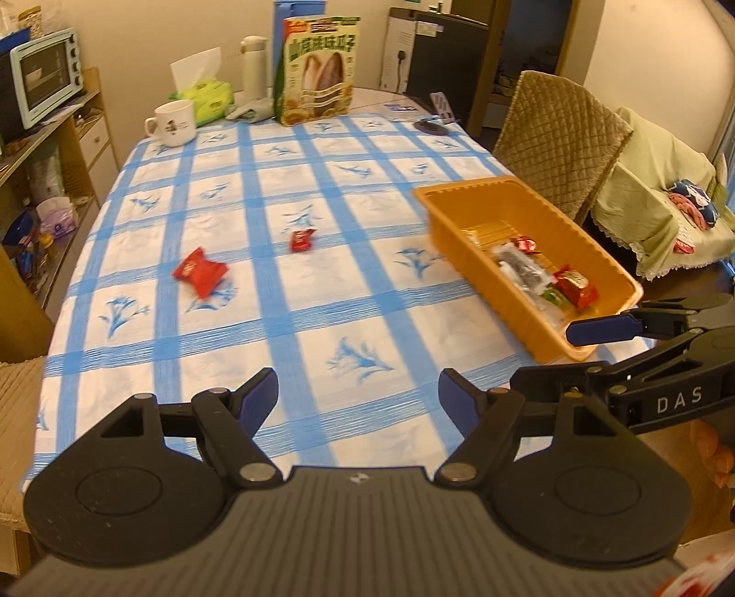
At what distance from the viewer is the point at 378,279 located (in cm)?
38.3

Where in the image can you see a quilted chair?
(557, 137)

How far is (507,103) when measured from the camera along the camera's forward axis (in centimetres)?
284.2

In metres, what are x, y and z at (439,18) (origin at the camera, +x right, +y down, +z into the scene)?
(0.276, -0.928, 0.873)

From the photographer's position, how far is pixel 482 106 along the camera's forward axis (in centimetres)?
261.1

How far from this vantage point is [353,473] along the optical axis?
0.060 m

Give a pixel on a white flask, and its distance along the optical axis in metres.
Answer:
[254,64], 0.714 metres

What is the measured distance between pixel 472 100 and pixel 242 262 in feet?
3.843

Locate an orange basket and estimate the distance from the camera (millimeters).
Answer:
(464, 194), 435 millimeters

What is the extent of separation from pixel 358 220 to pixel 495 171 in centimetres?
35.7

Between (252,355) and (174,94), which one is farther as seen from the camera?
(174,94)

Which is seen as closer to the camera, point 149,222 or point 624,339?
point 624,339

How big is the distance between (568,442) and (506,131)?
1.211m

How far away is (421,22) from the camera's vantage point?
0.879m

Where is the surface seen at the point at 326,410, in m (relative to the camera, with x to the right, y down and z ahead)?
(-0.026, 0.100, 0.275)

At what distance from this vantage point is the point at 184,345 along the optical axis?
0.982ft

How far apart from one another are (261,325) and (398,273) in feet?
0.538

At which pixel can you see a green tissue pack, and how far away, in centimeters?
(204, 93), 63.5 centimeters

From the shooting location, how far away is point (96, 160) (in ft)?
3.226

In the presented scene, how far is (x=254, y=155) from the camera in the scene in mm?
567

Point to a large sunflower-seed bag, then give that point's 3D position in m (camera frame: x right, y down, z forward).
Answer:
(319,69), at (-0.083, -0.468, 0.614)

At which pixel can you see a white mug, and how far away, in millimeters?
[172, 123], 543 millimeters

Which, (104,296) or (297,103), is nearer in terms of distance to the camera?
(104,296)
